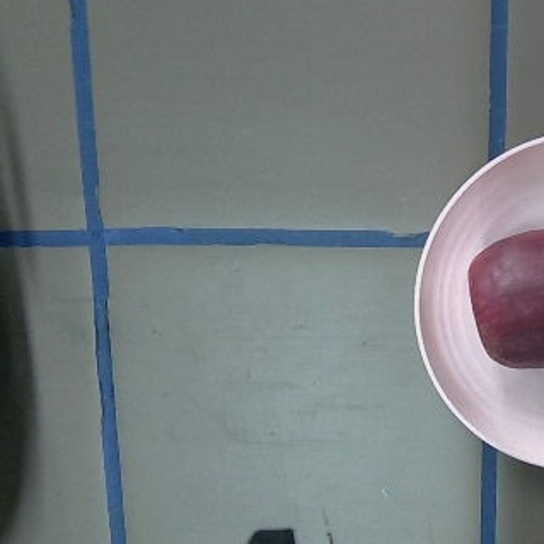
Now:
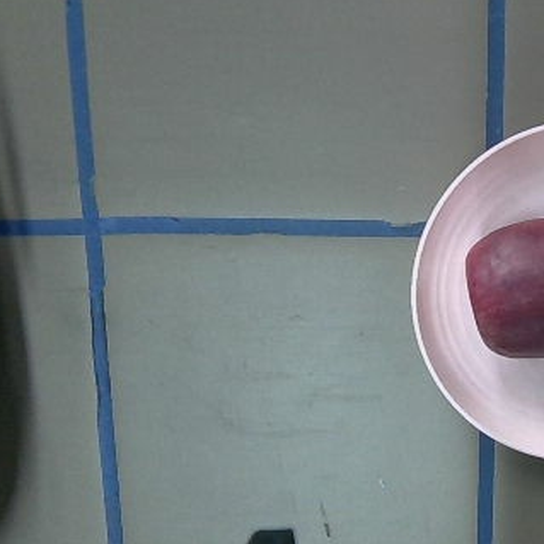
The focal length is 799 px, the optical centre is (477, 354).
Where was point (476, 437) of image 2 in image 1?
[479, 447]
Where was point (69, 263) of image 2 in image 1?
[73, 274]
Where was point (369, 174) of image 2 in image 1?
[372, 185]
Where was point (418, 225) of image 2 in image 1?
[421, 236]
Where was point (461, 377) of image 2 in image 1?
[463, 387]
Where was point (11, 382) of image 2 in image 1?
[15, 392]
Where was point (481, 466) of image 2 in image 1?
[484, 475]
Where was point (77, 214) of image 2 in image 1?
[82, 224]
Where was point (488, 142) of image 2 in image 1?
[490, 153]
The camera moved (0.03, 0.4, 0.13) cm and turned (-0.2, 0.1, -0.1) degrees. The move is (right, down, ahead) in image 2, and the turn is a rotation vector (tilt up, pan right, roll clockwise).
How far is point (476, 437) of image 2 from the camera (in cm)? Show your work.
Match in image 1: (479, 447)
Lens distortion: small
Without the rotation = (479, 447) rotated by (0.2, -0.1, 0.1) degrees = (477, 444)
Disparity in y = 444 - 437 = 7 px, too small to triangulate
Depth ≈ 50.5 cm
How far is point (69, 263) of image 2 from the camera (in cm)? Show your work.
Match in image 1: (73, 274)
Lens distortion: small
Without the rotation = (73, 274) rotated by (0.2, -0.1, 0.1) degrees = (71, 270)
Disparity in y = 270 - 263 = 7 px, too small to triangulate
Depth ≈ 48.0 cm
